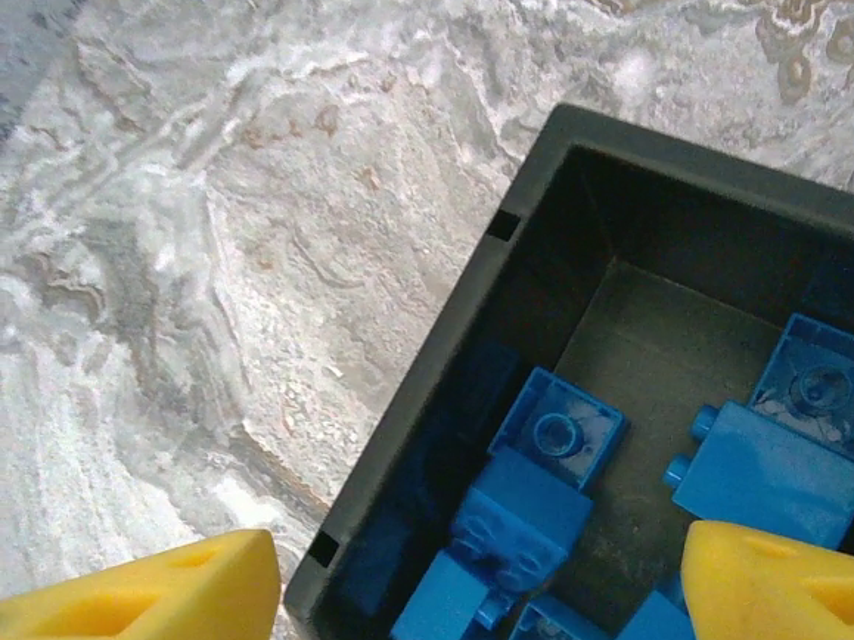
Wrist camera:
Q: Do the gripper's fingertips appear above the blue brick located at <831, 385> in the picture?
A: No.
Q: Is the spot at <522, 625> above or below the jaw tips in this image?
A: Below.
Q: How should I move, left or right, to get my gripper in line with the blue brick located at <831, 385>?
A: Right.
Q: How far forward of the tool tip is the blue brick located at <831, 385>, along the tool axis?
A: Approx. 2.5 inches.
